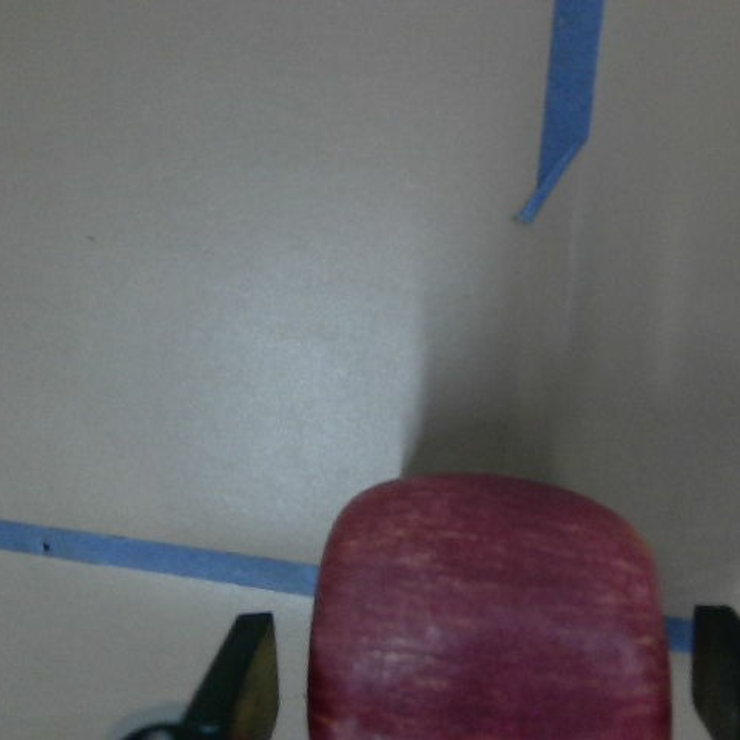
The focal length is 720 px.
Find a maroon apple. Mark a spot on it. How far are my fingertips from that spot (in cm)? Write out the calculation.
Where the fingertips would meet: at (479, 628), depth ≈ 16.0 cm
Maroon apple: at (487, 605), depth ≈ 11.8 cm
Forward = object depth − fingertip depth = 11.8 − 16.0 = -4.2 cm
Right of the fingertips ≈ -0.2 cm
Down from the fingertips ≈ -1.9 cm
Straight-line distance = √(forward² + right² + down²) = √((-4.2)² + (-0.2)² + (-1.9)²) = 4.6 cm
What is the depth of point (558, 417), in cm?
17.1
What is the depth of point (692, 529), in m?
0.172
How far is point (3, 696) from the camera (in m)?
0.230
